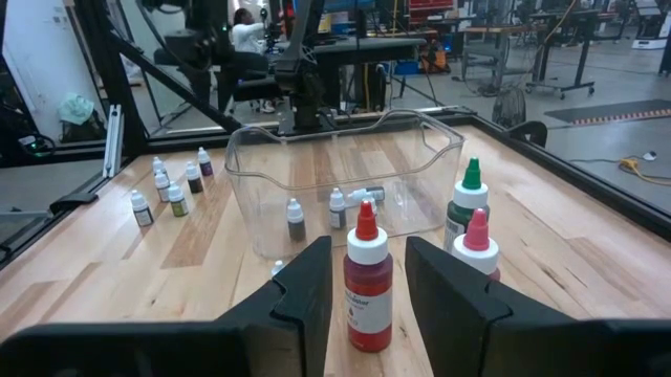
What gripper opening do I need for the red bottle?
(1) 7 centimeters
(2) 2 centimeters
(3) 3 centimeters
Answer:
3
